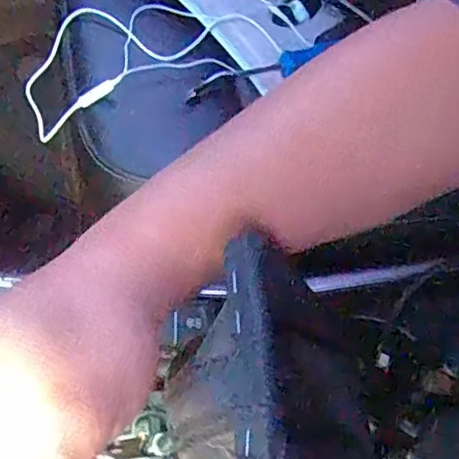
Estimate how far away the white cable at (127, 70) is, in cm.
49.6
